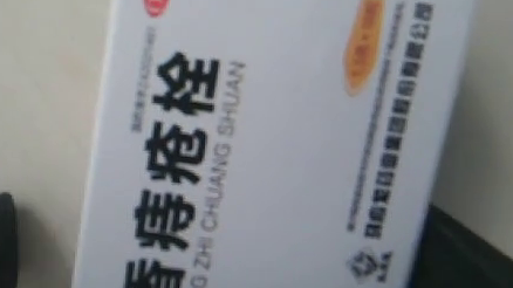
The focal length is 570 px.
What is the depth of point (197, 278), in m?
0.096
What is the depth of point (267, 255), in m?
0.097
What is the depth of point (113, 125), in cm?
9.1
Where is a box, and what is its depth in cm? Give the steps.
Location: (285, 55)
Opposite edges: (95, 142), (429, 194)
Span in the image = √((429 − 95)² + (194 − 142)²) = 338 px
True span ≈ 5.7 cm
Depth = focal length × true span ÷ span in the image = 570 × 5.7 ÷ 338 = 9.6 cm
